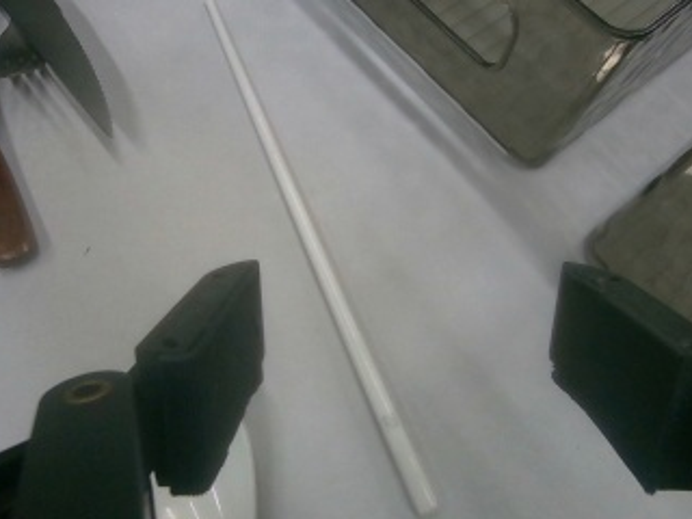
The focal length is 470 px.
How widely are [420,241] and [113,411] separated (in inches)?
5.79

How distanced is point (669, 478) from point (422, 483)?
104 millimetres

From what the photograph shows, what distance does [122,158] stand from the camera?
0.203 meters

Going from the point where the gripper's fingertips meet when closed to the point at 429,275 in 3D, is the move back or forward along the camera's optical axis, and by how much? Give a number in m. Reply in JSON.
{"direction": "forward", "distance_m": 0.075}

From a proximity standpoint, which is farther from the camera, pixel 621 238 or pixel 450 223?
pixel 450 223

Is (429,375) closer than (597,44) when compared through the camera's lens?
No

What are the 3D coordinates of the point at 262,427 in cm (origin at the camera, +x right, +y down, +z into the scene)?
(-2.9, 5.9, 16.7)

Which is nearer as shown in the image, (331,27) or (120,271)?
(120,271)

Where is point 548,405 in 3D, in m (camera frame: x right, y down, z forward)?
(0.075, 0.054, 0.170)

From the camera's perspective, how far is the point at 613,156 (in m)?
0.207

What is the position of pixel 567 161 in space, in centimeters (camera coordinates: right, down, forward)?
(9.9, -4.4, 20.5)

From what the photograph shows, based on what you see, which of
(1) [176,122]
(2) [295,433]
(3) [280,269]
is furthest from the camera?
(1) [176,122]

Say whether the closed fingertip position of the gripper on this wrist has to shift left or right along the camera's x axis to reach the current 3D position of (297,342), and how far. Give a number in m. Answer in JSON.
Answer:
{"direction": "left", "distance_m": 0.031}

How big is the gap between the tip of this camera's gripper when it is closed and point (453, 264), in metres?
0.082

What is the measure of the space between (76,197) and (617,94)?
22.4 centimetres

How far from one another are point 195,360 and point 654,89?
9.75 inches

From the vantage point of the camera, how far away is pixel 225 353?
0.259 ft

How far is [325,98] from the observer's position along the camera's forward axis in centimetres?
21.5

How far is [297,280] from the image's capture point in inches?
7.30

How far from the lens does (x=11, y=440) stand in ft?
0.541

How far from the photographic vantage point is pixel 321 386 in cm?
17.2

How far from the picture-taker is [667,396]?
0.067 meters

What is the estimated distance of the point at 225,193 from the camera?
0.198 m

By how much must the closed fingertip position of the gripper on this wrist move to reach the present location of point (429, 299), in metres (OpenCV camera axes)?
(0.019, 0.009, 0.072)

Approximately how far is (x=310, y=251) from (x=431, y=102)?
0.299 feet

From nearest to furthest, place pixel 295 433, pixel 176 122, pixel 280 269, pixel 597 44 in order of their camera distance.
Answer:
pixel 597 44, pixel 295 433, pixel 280 269, pixel 176 122

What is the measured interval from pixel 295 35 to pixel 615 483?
23.2cm
